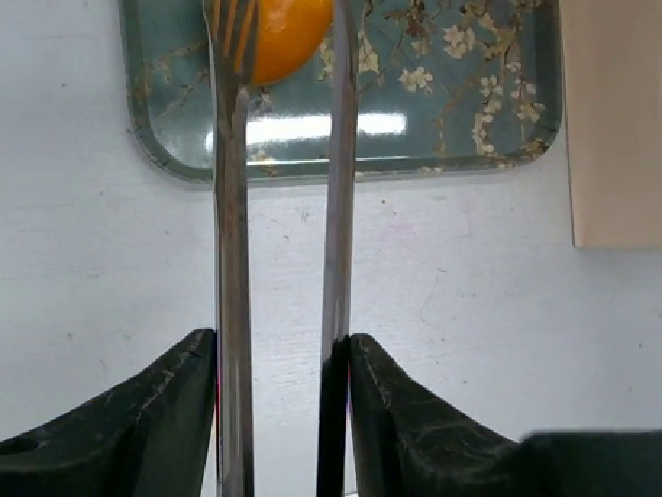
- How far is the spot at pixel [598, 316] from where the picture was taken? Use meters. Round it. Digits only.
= 0.47
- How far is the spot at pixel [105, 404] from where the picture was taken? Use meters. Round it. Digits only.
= 0.09
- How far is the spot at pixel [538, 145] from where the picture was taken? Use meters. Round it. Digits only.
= 0.43
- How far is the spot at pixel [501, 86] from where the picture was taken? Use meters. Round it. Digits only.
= 0.43
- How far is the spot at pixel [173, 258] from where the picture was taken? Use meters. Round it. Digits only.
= 0.37
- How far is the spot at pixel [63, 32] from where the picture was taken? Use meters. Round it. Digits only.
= 0.35
